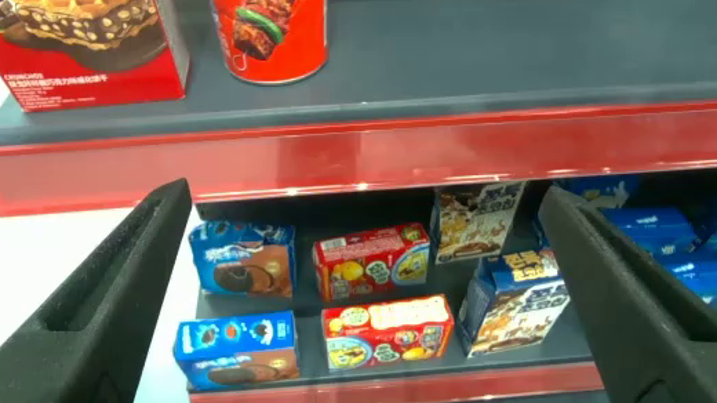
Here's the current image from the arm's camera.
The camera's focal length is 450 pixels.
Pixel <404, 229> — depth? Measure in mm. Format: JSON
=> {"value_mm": 600}
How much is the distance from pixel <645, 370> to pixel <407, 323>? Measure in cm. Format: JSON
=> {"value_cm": 43.8}
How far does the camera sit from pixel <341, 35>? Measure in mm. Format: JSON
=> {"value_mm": 312}
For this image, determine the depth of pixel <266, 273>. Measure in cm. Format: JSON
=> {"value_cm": 59.7}
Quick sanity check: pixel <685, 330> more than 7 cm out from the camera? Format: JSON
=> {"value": true}
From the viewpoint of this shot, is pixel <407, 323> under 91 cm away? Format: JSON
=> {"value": true}
